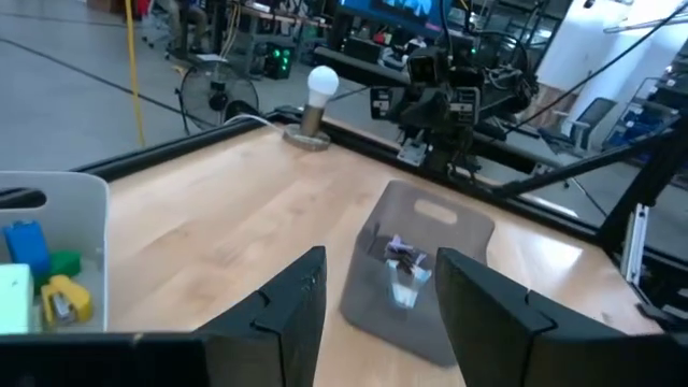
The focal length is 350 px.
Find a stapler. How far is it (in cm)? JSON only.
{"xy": [66, 296], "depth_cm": 24.6}
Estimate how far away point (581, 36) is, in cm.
487.1
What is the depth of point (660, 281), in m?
0.67
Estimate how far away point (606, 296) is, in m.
0.52
